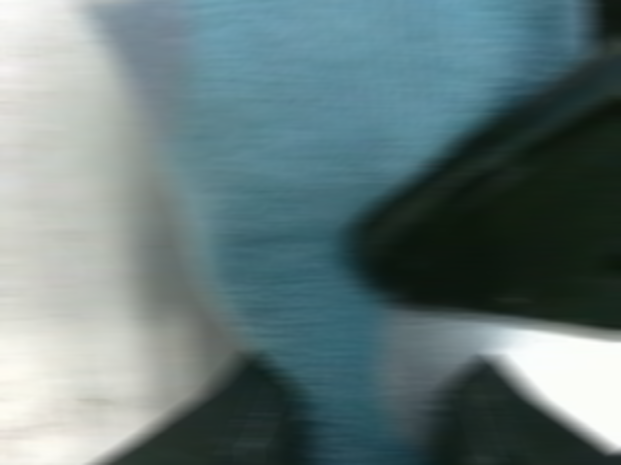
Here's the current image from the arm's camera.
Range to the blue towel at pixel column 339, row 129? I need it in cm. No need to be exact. 10cm
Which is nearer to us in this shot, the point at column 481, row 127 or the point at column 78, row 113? the point at column 481, row 127
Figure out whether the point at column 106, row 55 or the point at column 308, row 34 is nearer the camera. the point at column 308, row 34
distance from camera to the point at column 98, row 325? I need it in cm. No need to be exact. 15cm
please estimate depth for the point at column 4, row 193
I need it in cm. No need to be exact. 14cm
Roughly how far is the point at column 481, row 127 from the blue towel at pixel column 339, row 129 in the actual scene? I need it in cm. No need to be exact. 2cm
